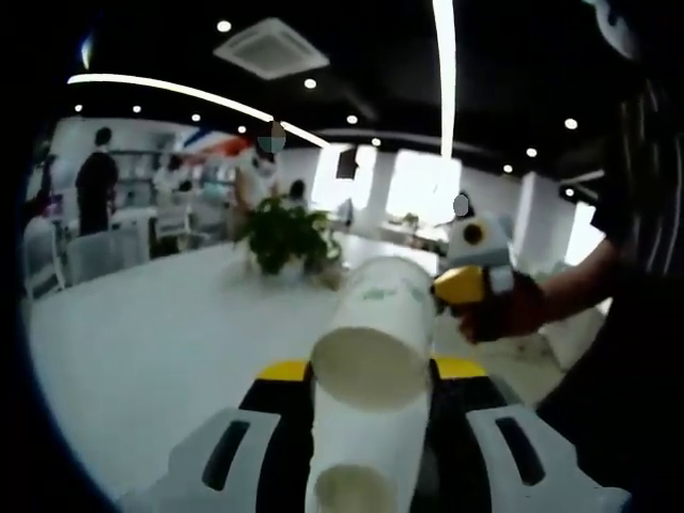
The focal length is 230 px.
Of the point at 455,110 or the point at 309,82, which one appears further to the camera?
the point at 455,110

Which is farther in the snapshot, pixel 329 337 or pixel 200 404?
pixel 200 404

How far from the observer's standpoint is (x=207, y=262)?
83.4 cm

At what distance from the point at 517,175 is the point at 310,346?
5.46 m

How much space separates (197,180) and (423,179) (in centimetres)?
500.0

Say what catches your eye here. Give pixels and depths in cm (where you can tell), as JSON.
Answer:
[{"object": "broad white table", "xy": [139, 342]}, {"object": "potted plant", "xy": [286, 241], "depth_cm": 72.4}]

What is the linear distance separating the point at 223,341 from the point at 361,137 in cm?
540.0

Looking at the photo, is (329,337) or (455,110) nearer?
(329,337)

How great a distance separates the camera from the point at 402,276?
0.14 meters

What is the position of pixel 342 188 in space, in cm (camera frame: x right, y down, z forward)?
(-57.7, -184.1, 541.2)

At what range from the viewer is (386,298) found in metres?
0.12

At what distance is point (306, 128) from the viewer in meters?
4.66

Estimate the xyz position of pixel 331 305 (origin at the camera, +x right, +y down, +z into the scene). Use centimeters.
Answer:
(-11.0, 13.6, 72.4)

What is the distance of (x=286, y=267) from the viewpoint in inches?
31.20

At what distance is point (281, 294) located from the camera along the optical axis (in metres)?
0.72

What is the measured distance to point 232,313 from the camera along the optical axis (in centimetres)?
54.5

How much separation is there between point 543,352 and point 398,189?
4376 mm

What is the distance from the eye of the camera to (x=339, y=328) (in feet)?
0.32
